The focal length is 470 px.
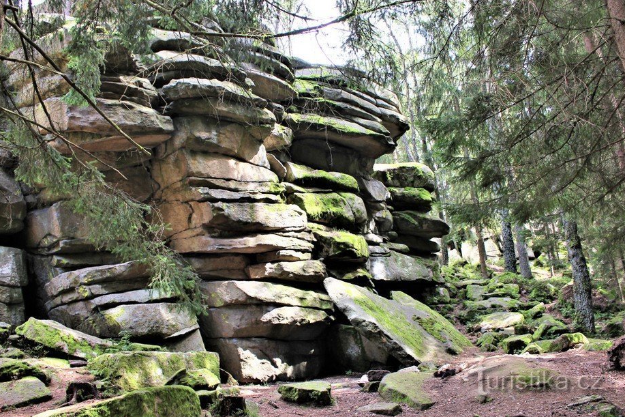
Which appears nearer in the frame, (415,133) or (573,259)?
(573,259)

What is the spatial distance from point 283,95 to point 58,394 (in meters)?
8.01

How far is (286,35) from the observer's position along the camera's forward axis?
18.2 ft

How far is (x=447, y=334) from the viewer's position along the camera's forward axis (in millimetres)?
10823

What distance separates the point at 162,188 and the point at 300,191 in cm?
332

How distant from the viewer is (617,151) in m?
8.84

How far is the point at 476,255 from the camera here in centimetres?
2873

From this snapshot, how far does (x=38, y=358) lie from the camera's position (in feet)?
23.2

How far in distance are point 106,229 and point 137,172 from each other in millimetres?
3607

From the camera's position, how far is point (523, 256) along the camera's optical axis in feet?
67.8

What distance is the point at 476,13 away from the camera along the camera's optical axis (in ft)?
19.6

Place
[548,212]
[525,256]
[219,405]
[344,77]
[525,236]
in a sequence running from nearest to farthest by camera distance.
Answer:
[219,405], [344,77], [548,212], [525,236], [525,256]

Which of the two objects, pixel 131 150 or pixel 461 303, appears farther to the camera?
pixel 461 303

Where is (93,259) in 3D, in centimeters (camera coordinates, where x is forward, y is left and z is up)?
(988, 460, -106)

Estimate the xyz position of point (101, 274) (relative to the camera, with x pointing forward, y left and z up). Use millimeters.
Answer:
(9187, 4116, -1292)

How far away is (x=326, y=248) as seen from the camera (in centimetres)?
1126

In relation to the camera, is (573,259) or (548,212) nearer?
(548,212)

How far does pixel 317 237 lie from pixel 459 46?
6120mm

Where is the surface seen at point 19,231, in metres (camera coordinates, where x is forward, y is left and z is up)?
(10.21, 6.36, -0.50)

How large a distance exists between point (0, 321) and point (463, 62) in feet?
31.3

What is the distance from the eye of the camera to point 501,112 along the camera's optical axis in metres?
7.11

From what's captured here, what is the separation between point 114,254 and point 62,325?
6.36 feet

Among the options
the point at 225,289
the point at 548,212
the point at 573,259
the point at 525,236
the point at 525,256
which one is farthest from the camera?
the point at 525,256
